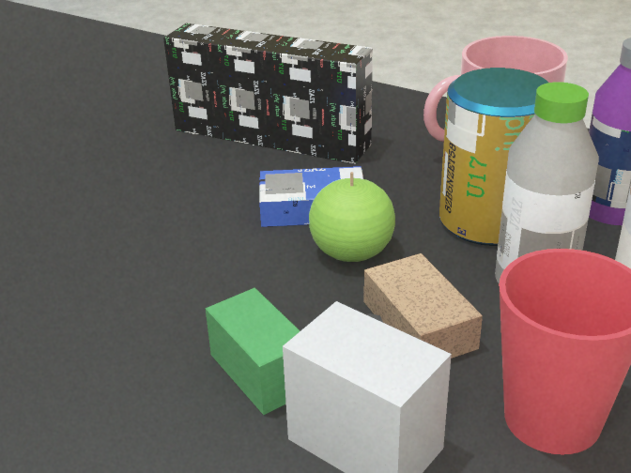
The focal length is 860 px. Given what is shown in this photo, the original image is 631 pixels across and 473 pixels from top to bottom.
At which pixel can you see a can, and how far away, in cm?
(482, 147), 58.1 cm

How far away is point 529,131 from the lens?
0.528 metres

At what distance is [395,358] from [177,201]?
1.032ft

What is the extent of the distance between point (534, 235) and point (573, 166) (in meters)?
0.052

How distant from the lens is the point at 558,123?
51.5 centimetres

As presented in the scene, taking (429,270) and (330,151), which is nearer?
(429,270)

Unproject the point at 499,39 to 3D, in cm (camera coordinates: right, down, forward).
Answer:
(15.6, -16.8, 73.6)

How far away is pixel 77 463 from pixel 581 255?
29.5cm

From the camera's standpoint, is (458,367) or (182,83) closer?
(458,367)

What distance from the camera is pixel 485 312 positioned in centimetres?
56.3

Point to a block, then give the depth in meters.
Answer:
[252, 345], 0.483 meters

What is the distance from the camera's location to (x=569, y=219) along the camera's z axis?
537 mm

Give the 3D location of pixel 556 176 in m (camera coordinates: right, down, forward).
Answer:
(0.144, -0.036, 0.519)

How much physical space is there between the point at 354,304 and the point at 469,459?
0.146 meters

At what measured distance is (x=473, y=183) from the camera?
0.599m

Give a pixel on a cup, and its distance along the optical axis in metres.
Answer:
[561, 367], 0.420 metres

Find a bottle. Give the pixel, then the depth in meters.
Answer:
(548, 177), 0.520 meters

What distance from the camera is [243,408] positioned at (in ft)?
1.629

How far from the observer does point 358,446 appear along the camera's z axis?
0.437 m

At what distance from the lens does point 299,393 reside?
0.449 m
